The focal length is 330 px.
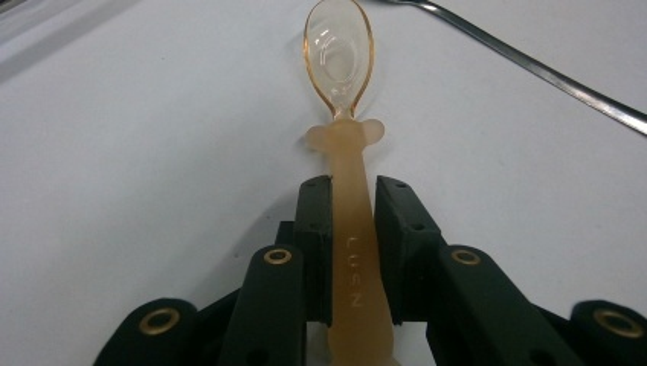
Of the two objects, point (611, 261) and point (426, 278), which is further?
point (611, 261)

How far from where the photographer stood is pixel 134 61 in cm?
13.1

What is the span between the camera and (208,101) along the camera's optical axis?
0.127 meters

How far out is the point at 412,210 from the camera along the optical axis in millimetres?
81

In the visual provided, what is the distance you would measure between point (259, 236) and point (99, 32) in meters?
0.109

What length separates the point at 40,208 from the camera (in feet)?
0.355

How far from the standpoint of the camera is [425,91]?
0.448 ft

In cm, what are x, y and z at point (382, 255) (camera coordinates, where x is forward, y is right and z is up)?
(8.2, 1.5, -1.8)

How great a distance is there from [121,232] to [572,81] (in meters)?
0.189

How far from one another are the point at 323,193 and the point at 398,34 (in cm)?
9.5

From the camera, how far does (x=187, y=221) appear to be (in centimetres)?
11.0

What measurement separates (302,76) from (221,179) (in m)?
0.051

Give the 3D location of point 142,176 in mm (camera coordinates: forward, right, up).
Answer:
(115, -63, 2)

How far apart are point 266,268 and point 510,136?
115 millimetres

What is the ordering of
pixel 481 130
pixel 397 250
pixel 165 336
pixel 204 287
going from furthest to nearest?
pixel 481 130
pixel 204 287
pixel 397 250
pixel 165 336

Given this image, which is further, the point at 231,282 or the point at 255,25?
the point at 255,25

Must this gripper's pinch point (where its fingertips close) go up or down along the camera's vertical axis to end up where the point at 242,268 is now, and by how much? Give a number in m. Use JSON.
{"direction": "down", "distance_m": 0.020}

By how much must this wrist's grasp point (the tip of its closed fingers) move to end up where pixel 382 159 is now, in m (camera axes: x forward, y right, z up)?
(0.010, 0.012, 0.016)

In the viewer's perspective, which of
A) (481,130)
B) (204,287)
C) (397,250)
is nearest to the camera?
(397,250)

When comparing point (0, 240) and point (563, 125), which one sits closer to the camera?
point (0, 240)

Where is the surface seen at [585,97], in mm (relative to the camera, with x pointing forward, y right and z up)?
(142, 113, 37)

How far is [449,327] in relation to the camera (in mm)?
62

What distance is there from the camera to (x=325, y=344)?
8.2cm

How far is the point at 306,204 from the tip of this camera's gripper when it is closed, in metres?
0.032

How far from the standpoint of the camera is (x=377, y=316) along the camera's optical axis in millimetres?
78

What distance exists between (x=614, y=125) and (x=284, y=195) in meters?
0.140

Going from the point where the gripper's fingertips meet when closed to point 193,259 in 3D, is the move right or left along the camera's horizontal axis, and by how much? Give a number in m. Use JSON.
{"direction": "left", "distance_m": 0.052}
